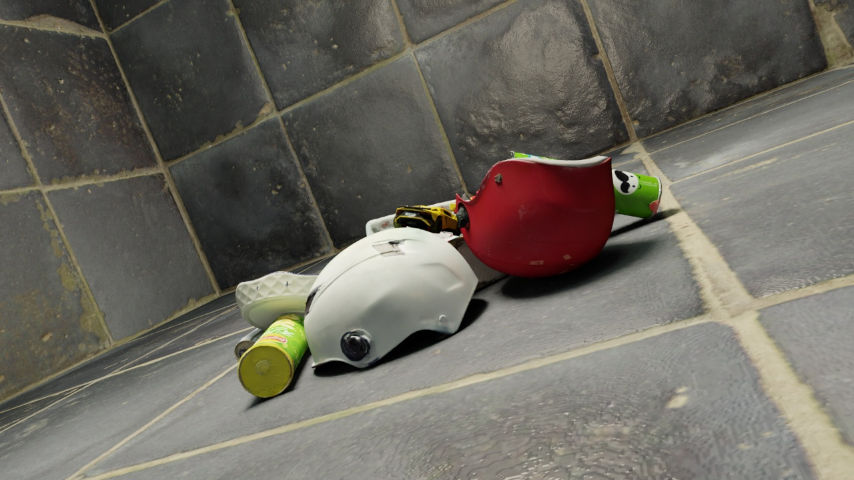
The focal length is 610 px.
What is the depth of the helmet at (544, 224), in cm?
84.4
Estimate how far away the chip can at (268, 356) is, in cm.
89.4
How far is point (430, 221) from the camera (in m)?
0.899
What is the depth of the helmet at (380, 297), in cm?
84.5
